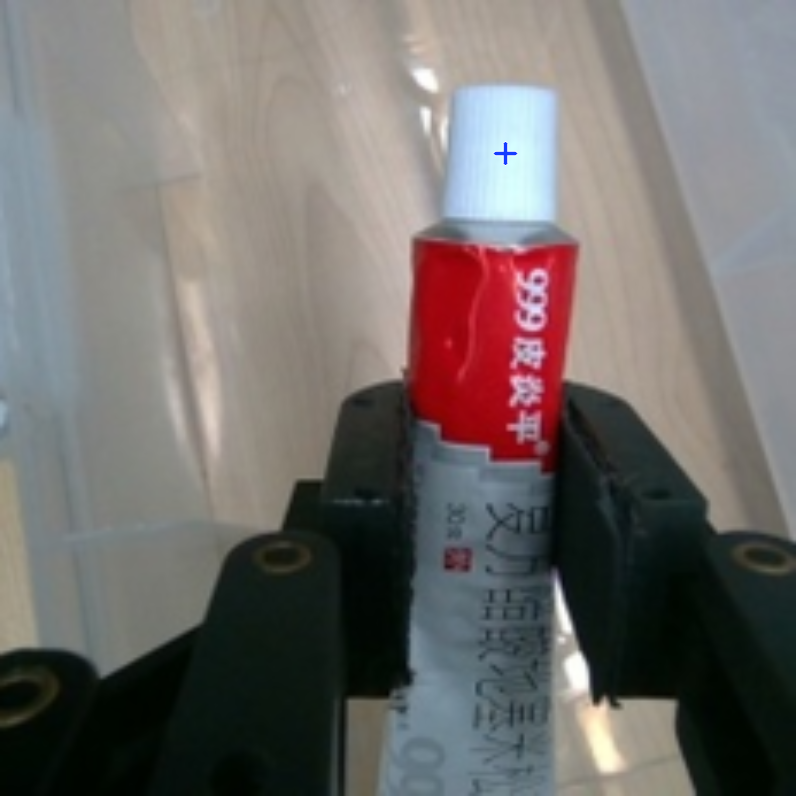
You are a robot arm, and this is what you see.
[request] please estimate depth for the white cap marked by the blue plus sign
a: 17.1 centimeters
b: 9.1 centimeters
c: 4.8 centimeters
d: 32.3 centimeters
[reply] b
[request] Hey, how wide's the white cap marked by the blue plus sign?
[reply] 1.4 centimeters
